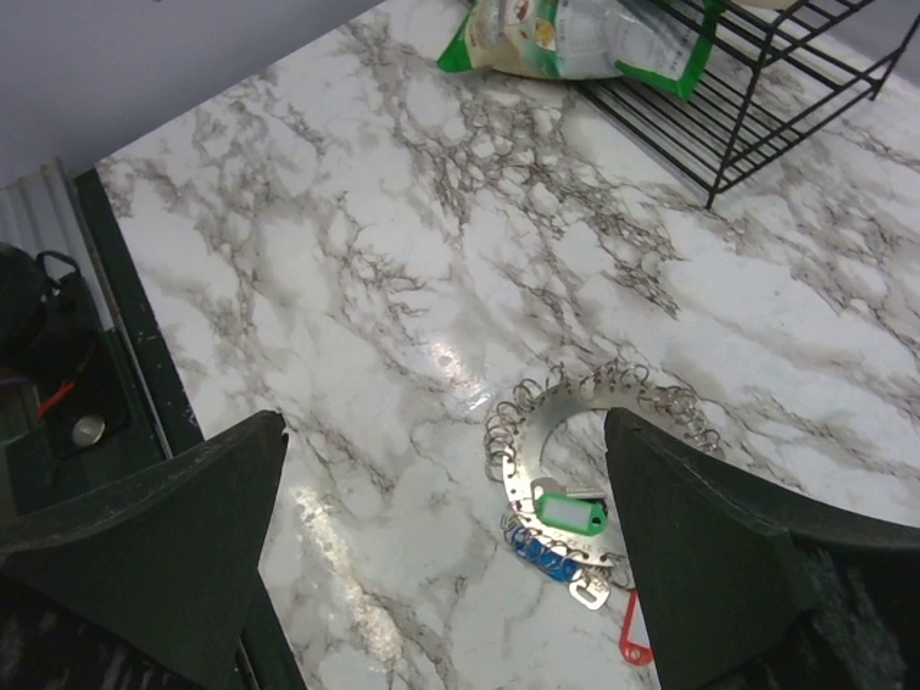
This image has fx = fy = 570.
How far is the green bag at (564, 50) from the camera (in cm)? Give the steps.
Real span ~ 25.4 cm
Edge pixels: (446, 50), (710, 50)
Apparent span = 710 - 446 = 264 px
Distance = focal length * real span / apparent span = 570 * 25.4 / 264 = 54.8 cm
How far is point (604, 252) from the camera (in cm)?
49.1
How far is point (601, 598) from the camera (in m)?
0.373
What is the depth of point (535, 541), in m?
0.393
